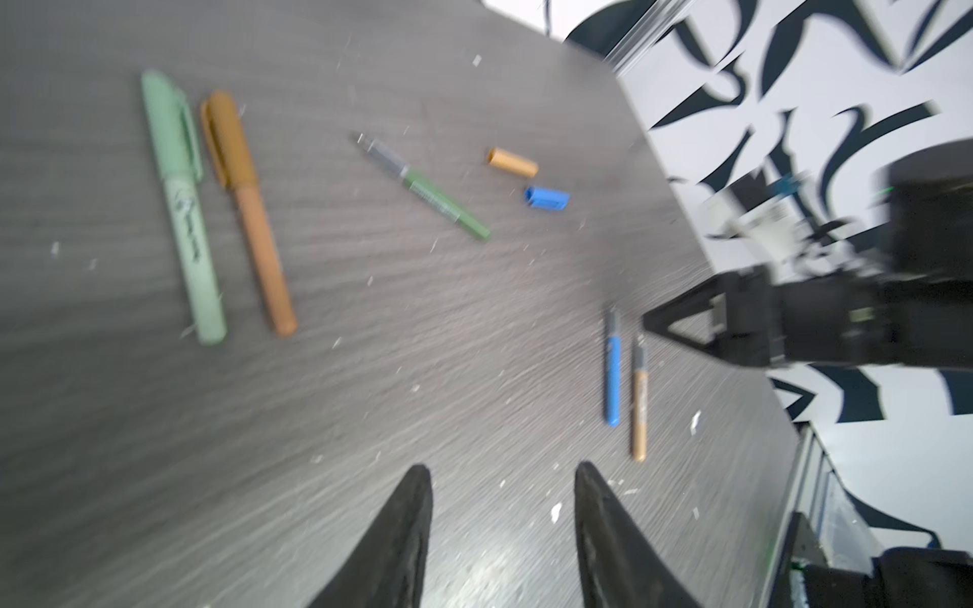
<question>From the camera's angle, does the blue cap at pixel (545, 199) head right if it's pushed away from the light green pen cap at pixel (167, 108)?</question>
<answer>yes</answer>
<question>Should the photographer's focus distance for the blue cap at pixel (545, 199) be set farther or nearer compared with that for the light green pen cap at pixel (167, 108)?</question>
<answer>farther</answer>
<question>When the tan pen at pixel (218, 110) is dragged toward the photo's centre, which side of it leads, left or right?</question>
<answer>right</answer>
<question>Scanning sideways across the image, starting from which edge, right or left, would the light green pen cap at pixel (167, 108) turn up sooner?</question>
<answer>left</answer>
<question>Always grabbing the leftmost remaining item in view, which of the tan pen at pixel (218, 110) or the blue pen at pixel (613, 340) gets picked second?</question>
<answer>the blue pen</answer>
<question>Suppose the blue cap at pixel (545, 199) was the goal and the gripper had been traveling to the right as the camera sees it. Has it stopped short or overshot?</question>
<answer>stopped short</answer>
